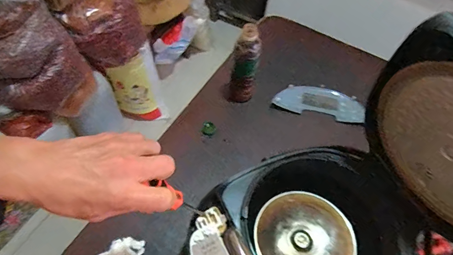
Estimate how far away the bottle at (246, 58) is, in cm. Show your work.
Edge pixels: (253, 23), (236, 103)
Real size ≈ 18.2 cm
Size in the image = √((253 - 236)² + (103 - 23)²) = 82 px
Focal length ≈ 340 px
Distance from the camera = focal length × real size / size in the image = 340 × 18.2 / 82 = 75.5 cm
